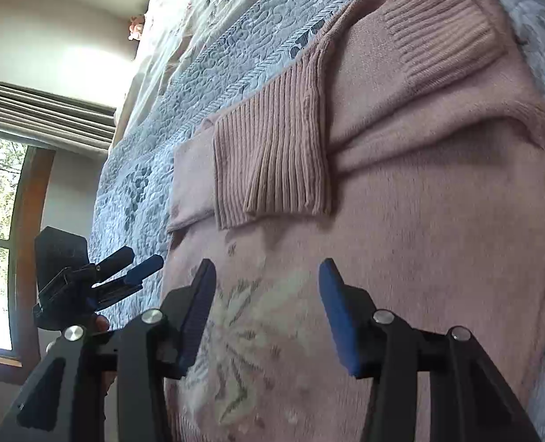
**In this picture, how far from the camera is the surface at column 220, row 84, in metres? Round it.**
Estimated at 0.42 m.

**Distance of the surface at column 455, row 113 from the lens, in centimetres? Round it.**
Maybe 11 cm.

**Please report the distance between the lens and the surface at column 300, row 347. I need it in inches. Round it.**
Around 7 in.

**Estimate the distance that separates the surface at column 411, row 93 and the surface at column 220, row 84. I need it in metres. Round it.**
Around 0.37 m, point to point.

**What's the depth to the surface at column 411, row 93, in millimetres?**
Somewhere near 136 mm.

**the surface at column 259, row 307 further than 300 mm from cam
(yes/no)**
No.

